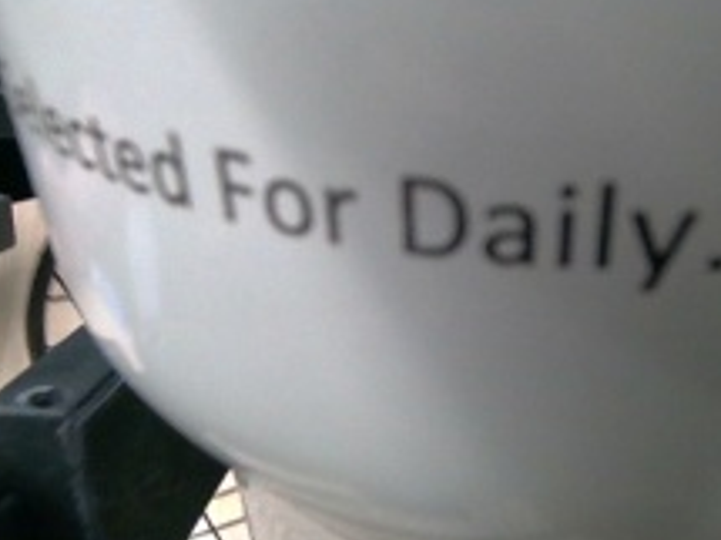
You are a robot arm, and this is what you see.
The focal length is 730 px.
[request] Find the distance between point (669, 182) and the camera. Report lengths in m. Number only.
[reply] 0.038
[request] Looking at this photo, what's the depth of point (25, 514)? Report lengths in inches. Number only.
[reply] 2.9
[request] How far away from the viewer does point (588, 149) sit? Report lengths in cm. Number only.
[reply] 3.8
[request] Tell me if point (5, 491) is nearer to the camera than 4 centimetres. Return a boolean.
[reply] false
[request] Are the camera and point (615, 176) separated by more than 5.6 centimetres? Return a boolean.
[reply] false
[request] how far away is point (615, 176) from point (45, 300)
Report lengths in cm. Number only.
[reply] 38.6
